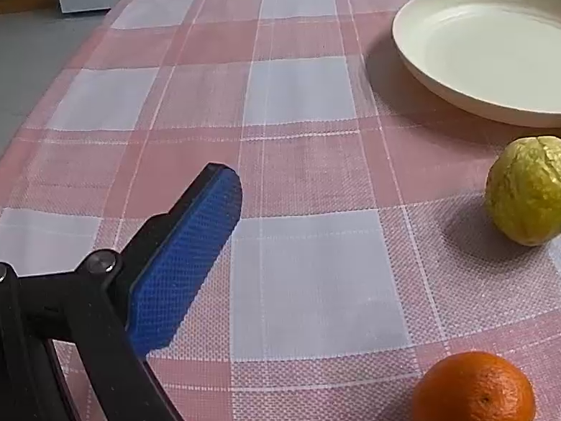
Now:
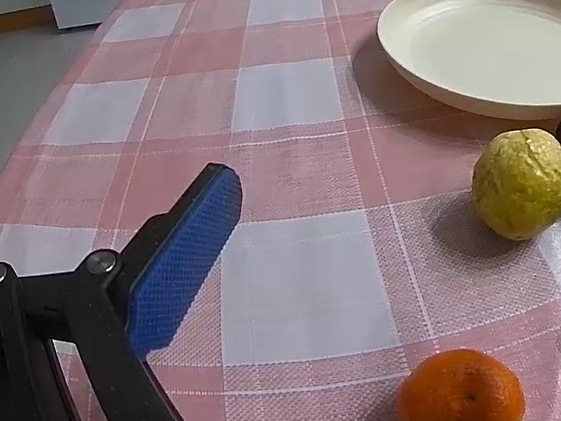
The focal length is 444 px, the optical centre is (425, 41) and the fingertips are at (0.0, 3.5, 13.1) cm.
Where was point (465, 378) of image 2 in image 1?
[481, 380]
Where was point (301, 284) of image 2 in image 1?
[313, 281]
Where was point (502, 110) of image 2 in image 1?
[515, 116]
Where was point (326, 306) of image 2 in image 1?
[338, 303]
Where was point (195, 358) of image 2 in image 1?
[202, 352]
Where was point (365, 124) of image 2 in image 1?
[378, 123]
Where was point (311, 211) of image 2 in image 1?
[323, 208]
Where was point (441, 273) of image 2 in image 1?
[453, 275]
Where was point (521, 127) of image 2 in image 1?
[535, 134]
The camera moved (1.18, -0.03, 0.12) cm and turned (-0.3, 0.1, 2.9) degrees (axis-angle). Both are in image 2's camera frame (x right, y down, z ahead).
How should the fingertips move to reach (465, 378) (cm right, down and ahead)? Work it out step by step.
Same point in image 1: (481, 380)
Lens distortion: too large to triangulate
Estimated depth ≈ 12.7 cm
Right of the camera ≈ 1.5 cm
Down from the camera ≈ 12.3 cm
Offset = (right, down, depth) - fingertips = (1.5, 12.3, 12.7) - (0.0, 3.5, 13.1) = (1.5, 8.8, -0.4) cm
Between the fingers? no
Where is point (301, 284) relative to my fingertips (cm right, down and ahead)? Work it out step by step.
Same point in image 1: (313, 281)
Lens distortion: too large to triangulate
Estimated depth ≈ 19.6 cm
Right of the camera ≈ -6.3 cm
Down from the camera ≈ 12.4 cm
Offset = (right, down, depth) - fingertips = (-6.3, 12.4, 19.6) - (0.0, 3.5, 13.1) = (-6.3, 8.9, 6.5) cm
Between the fingers? no
